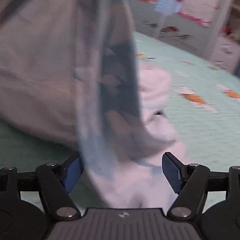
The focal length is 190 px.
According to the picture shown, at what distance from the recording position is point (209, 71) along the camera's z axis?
1043mm

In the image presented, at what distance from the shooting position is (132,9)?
214.1cm

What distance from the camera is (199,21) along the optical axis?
197.4 cm

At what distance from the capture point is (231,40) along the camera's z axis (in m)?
1.94

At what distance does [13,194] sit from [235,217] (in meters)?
0.08

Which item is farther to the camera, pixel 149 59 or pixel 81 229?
pixel 149 59

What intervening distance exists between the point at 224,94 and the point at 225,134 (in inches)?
15.08

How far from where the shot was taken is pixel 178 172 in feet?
0.32

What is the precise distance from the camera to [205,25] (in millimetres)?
1967

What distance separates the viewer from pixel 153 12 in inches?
82.28

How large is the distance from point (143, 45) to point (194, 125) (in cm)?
71.8

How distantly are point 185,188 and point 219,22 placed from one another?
2.47 meters

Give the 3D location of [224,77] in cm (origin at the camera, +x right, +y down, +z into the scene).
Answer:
(63.2, -24.9, 104.4)

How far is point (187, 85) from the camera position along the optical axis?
1.982 feet

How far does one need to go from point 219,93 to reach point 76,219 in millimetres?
751

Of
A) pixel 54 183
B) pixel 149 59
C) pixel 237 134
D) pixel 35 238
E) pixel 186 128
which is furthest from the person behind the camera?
pixel 149 59

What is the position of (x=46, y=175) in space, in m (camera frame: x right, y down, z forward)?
(-0.034, 0.026, 0.082)

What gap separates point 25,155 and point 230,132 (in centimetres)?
41.9

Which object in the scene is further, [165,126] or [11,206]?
[165,126]

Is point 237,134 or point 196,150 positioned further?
point 237,134

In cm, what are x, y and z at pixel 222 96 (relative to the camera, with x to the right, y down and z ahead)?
(38.3, -8.5, 65.3)

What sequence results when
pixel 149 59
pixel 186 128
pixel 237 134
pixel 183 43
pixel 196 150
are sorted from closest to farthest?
pixel 196 150 < pixel 186 128 < pixel 237 134 < pixel 149 59 < pixel 183 43

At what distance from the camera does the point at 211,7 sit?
6.038 feet
